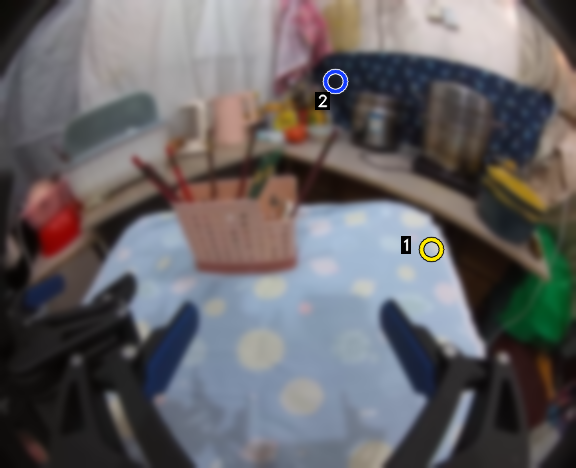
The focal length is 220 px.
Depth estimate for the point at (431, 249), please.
14.9 inches

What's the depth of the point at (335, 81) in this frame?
42.9 inches

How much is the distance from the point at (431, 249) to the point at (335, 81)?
48.3 inches

